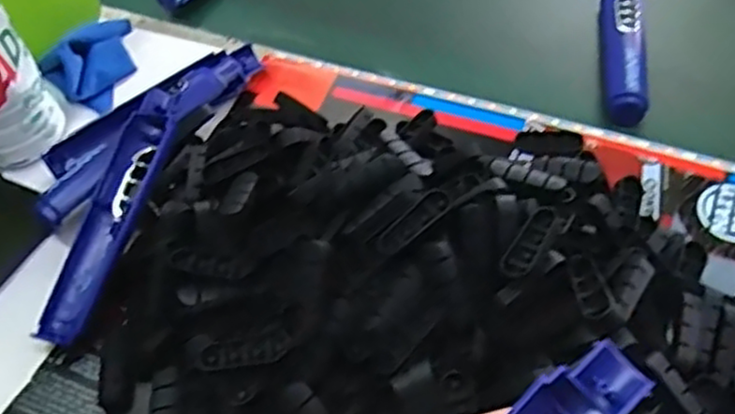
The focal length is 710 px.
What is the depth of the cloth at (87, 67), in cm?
57.3
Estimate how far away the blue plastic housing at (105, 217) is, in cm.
45.5
